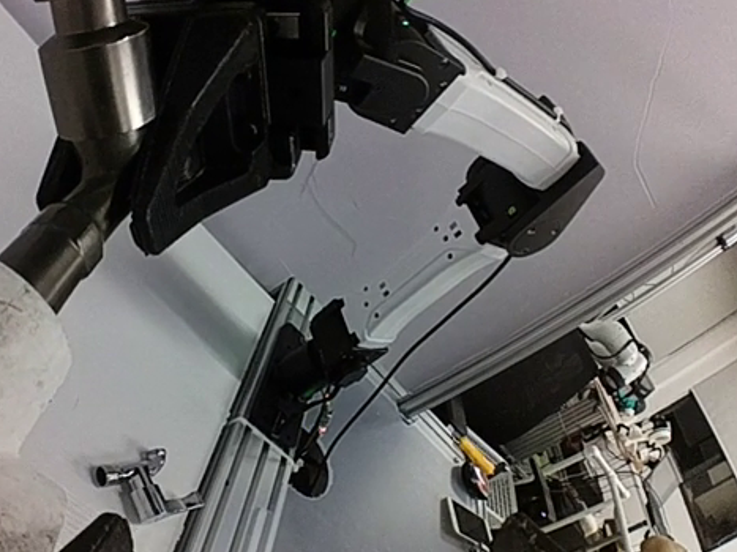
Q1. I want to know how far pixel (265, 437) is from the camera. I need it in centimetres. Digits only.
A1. 59

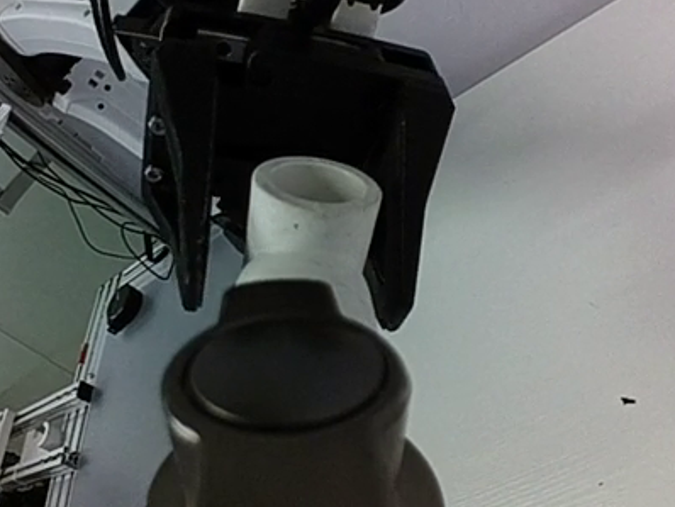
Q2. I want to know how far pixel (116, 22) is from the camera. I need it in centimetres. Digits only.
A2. 32

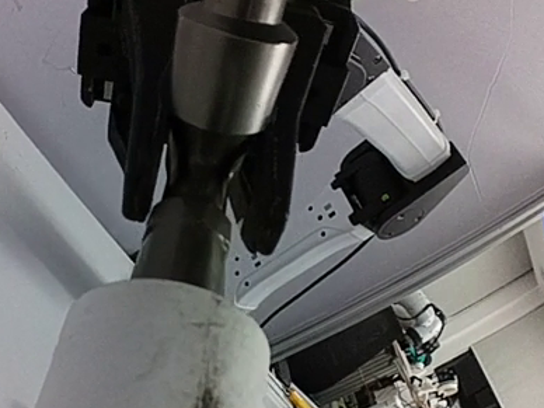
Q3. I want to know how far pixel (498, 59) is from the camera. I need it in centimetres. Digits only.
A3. 67

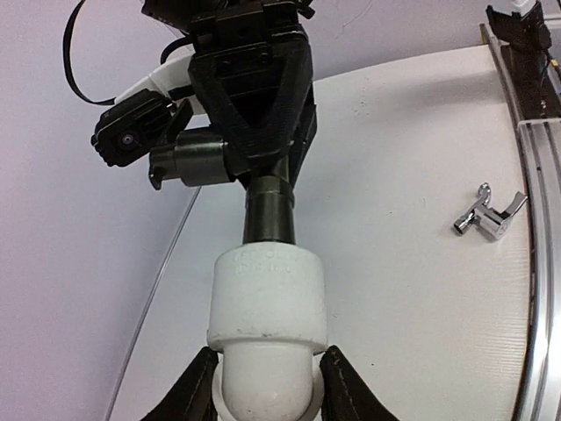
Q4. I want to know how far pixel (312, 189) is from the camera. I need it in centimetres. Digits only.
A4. 53

